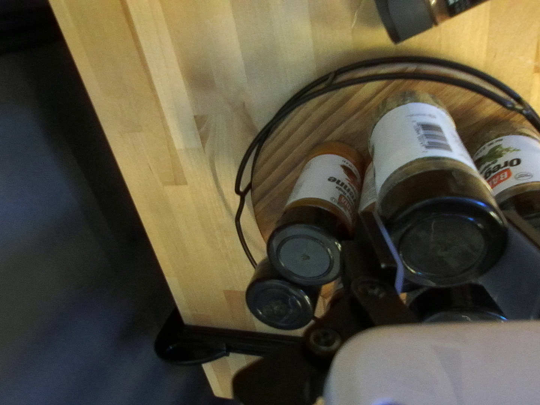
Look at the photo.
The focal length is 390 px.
From where the picture was taken, the white-labelled spice jar @ x=417, y=138 is about 17.9 cm away.
For the surface at x=132, y=113 versus the surface at x=289, y=103, the deeper object is the surface at x=132, y=113.
The distance from the camera to the surface at x=174, y=383 comes out to 70.1 cm.
The camera is separated from the surface at x=1, y=79 by 45.1 cm.
Of the surface at x=263, y=207 and the surface at x=319, y=157, the camera is farther from the surface at x=263, y=207.
